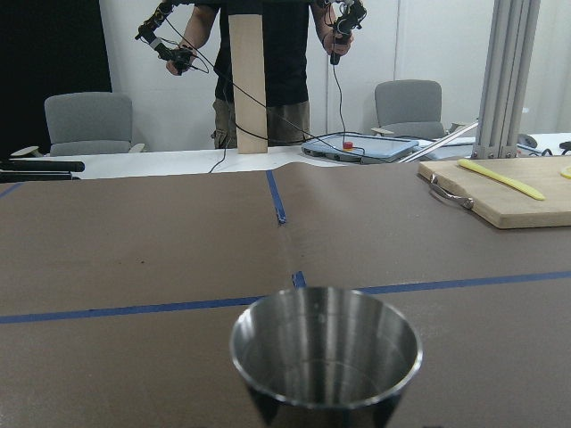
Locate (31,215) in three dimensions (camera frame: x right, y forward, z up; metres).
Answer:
(-0.328, 0.533, 0.001)

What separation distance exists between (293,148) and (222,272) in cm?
101.6

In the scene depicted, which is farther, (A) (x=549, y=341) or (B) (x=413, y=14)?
(B) (x=413, y=14)

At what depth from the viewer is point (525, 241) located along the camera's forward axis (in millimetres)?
424

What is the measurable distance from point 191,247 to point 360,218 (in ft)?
0.653

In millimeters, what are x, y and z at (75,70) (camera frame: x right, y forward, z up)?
(-1114, 2190, 771)

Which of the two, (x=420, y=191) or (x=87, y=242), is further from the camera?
(x=420, y=191)

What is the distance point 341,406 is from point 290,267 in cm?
30.1

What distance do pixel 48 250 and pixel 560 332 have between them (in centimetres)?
46.4

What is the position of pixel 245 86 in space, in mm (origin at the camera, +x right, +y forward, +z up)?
(-119, 1233, 385)

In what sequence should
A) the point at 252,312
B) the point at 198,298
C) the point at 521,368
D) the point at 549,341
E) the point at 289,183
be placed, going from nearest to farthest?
the point at 252,312 < the point at 521,368 < the point at 549,341 < the point at 198,298 < the point at 289,183

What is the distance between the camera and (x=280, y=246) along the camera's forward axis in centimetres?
42.7

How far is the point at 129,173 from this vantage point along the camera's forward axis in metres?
1.117

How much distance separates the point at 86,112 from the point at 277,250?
207.5cm

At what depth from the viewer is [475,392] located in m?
0.238

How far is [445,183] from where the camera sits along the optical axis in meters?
0.576

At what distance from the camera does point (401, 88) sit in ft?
7.974

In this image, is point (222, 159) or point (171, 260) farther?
point (222, 159)

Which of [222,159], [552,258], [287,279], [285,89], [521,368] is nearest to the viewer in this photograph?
[521,368]

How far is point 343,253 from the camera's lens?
40.9cm

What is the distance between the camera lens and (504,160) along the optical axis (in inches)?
25.97

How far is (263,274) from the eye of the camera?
1.228ft

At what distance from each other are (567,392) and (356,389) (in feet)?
0.609
